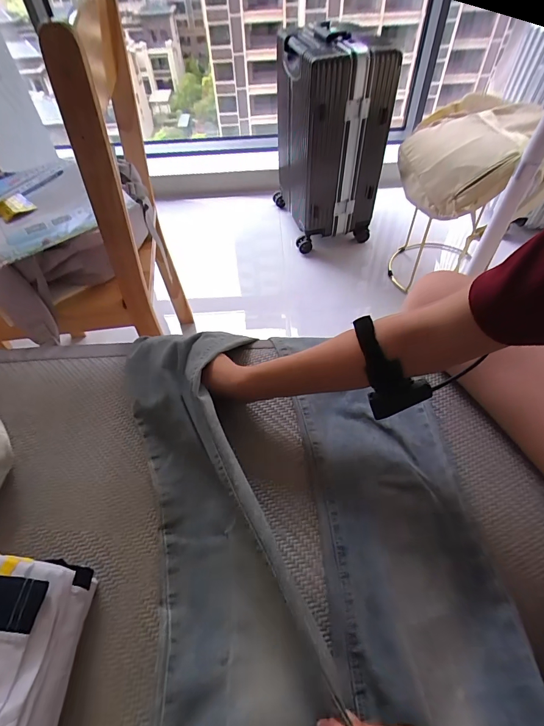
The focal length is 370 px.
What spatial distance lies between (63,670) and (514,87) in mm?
2030

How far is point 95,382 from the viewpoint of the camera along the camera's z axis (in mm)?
554

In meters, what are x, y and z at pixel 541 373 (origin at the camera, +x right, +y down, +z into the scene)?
(0.332, 0.013, 0.460)

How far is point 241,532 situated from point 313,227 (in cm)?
130.0

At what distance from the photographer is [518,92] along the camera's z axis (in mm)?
1389

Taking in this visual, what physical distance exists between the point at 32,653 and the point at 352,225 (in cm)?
153.4

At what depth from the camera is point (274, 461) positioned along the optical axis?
18.57 inches

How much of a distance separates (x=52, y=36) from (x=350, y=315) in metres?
1.92

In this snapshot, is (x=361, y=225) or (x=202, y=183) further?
(x=202, y=183)

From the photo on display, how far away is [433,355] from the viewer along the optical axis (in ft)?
1.24

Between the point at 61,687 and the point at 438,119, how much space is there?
141.6cm

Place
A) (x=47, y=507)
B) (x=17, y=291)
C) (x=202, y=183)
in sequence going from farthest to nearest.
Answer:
(x=202, y=183) → (x=17, y=291) → (x=47, y=507)

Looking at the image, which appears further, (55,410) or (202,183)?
(202,183)

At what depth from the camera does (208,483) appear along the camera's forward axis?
444mm

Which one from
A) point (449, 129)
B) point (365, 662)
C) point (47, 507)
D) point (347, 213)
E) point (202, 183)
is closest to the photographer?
point (365, 662)

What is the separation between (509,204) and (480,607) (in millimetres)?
759

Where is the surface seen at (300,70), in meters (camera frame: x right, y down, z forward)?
(0.088, -0.909, 1.160)

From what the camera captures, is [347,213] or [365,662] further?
[347,213]

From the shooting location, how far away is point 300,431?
1.641 feet

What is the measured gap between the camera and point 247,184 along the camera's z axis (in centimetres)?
193.9

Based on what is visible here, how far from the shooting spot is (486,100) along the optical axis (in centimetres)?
115.9

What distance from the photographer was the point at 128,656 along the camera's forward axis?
0.36 m

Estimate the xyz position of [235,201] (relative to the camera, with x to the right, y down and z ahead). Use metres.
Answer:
(-0.191, -0.851, 1.961)
